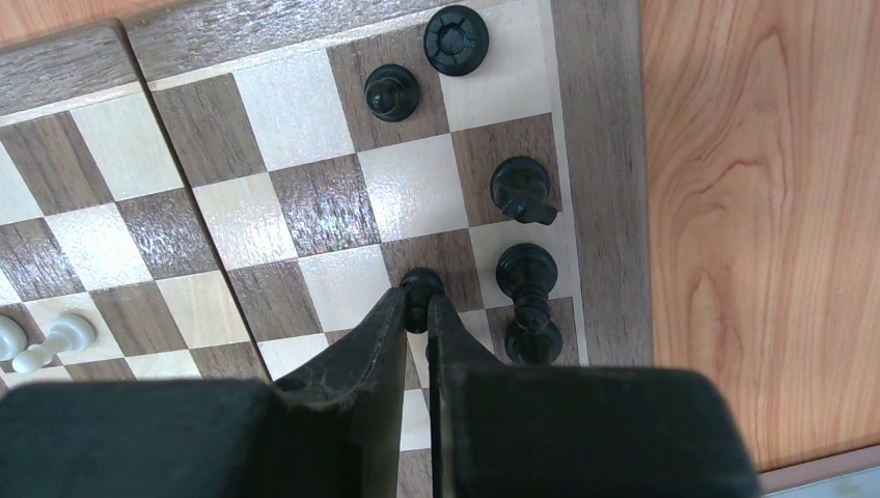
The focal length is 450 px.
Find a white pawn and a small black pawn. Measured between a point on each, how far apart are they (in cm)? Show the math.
White pawn: at (72, 331), depth ≈ 16.9 cm
Small black pawn: at (392, 85), depth ≈ 12.2 cm
Gap in the image plane ≈ 14.9 cm
Depth gap = 16.9 - 12.2 = 4.7 cm
Distance = sqrt(gap in the image plane^2 + depth gap^2) = sqrt(14.9^2 + 4.7^2) = 15.6 cm
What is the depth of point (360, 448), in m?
0.07
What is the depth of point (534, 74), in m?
0.12
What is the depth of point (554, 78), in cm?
12.4
